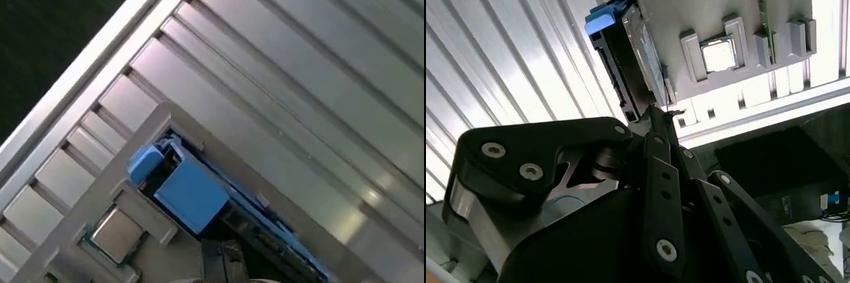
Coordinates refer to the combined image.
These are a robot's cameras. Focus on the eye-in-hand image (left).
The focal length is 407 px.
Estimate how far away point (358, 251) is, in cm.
33.0
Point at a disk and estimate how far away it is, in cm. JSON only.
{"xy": [191, 196], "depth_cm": 17.4}
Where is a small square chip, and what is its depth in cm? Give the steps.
Location: (113, 235)
Endpoints: (101, 221), (133, 249)
Size in pixels = √((133 − 101)² + (249 − 221)²) = 43 px
Real size ≈ 3.3 cm
Distance = focal length × real size ÷ size in pixels = 407 × 3.3 ÷ 43 = 31.2 cm
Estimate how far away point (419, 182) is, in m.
0.33
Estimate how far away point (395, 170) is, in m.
0.33
